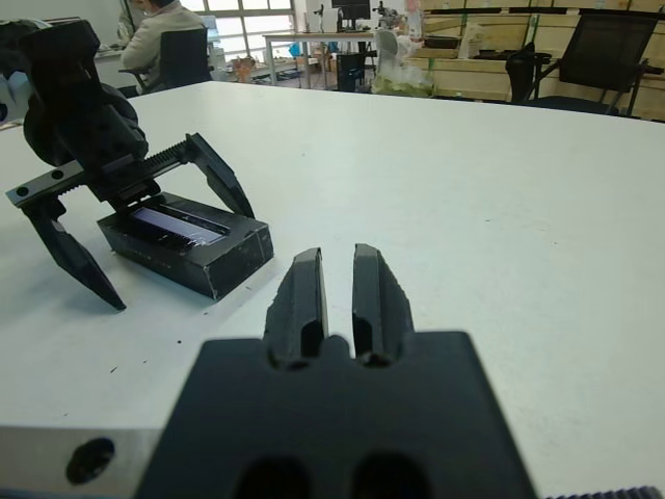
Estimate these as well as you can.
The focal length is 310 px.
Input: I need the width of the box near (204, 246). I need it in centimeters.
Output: The box near (204, 246) is roughly 6.0 cm across.
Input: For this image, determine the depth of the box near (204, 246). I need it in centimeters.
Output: Looking through the camera, the box near (204, 246) is about 19.0 cm away.
